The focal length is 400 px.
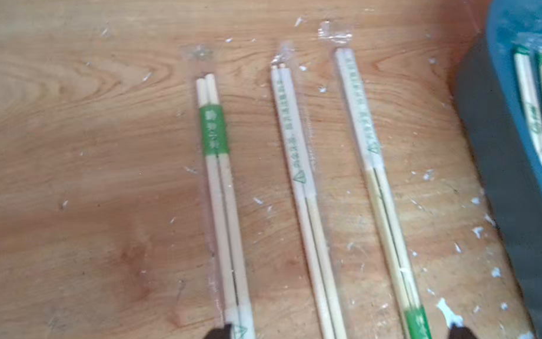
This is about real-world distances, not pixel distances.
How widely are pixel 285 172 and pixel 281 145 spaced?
0.015 metres

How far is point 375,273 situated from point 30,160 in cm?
18.7

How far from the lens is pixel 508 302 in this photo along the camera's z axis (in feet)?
0.703

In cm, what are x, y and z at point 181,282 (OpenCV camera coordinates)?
(-4.1, 5.1, 21.2)

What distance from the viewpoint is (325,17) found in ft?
0.828

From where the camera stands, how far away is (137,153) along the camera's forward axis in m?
0.226

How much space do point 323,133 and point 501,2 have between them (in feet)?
0.389

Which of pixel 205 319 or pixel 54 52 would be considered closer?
pixel 205 319

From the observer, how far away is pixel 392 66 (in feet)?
0.808

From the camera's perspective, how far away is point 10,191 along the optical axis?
21.9 cm

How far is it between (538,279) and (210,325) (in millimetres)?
164

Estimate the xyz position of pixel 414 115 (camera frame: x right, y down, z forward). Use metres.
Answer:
(0.092, -0.033, 0.239)

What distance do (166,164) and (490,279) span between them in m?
0.191

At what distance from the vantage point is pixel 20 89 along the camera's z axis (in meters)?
0.232

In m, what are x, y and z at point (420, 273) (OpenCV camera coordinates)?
(0.084, 0.053, 0.216)

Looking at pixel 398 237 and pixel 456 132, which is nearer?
pixel 398 237

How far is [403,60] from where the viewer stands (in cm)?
24.8

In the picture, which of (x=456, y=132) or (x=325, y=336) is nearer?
(x=325, y=336)

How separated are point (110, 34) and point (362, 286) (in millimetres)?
197

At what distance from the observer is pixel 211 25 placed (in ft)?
0.810

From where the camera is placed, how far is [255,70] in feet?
0.791
